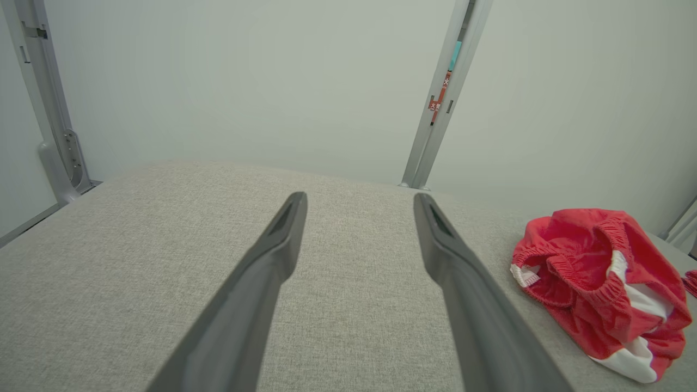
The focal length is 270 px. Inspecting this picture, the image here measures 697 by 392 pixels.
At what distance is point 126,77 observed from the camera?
0.662 meters

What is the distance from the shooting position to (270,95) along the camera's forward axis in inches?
27.09

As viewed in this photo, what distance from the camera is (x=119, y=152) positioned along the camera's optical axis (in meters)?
0.755

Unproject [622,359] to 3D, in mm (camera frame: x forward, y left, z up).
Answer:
(216, -241, -152)

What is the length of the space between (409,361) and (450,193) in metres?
0.689

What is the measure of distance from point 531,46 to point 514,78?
7.9 centimetres

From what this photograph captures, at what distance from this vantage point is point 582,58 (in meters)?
0.652

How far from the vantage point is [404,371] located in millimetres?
199

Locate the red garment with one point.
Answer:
(598, 282)

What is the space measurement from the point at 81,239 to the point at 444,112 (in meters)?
0.743

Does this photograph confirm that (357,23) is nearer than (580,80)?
Yes

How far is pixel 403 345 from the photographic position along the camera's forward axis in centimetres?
21.5

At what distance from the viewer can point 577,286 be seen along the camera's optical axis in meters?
0.229

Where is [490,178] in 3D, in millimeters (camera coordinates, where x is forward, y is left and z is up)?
(806, -435, 25)

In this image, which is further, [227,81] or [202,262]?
[227,81]

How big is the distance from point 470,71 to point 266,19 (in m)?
0.514

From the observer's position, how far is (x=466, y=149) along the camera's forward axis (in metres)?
0.764

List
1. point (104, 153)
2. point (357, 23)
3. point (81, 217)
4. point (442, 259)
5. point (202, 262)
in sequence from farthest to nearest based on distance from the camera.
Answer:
point (104, 153), point (357, 23), point (81, 217), point (202, 262), point (442, 259)
